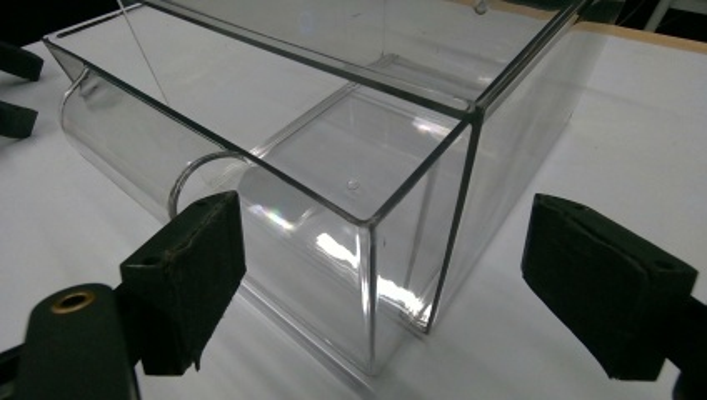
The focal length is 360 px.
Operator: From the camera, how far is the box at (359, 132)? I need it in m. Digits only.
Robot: 0.25
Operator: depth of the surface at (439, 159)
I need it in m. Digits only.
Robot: 0.08
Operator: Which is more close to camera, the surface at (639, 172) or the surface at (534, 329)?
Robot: surface at (534, 329)
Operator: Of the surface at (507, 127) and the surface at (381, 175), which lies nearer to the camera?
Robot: surface at (507, 127)
